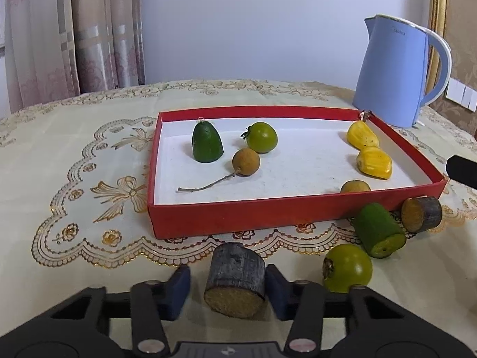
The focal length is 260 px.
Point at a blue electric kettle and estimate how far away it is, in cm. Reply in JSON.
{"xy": [393, 74], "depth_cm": 38.4}
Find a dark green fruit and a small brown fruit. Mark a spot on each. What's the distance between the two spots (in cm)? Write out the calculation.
Dark green fruit: at (205, 141), depth ≈ 26.1 cm
Small brown fruit: at (245, 161), depth ≈ 24.1 cm
Difference across the image ≈ 4.7 cm
Depth difference = 26.1 - 24.1 = 2.0 cm
Distance = √(difference across the image² + depth difference²) = √(4.7² + 2.0²) = 5.1 cm
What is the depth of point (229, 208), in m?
0.180
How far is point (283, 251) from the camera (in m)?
0.192
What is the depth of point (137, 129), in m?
0.347
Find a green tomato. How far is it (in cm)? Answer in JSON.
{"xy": [347, 266], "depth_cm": 14.6}
